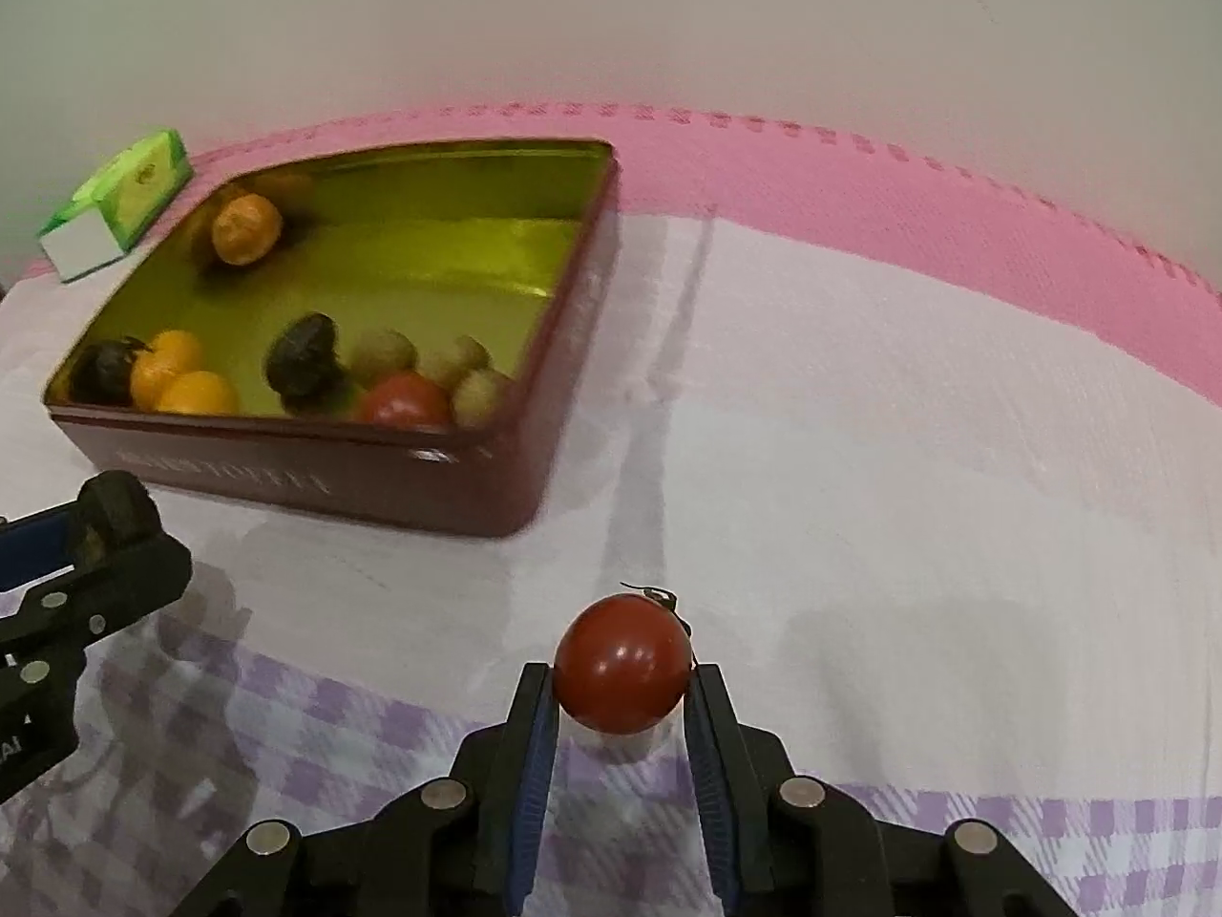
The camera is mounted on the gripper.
Measured across, the red tomato @ x=624, y=656 comes to 26 millimetres.
Between the red tomato @ x=624, y=656 and the dark wrinkled fruit @ x=301, y=358, the one closer to the camera is the red tomato.
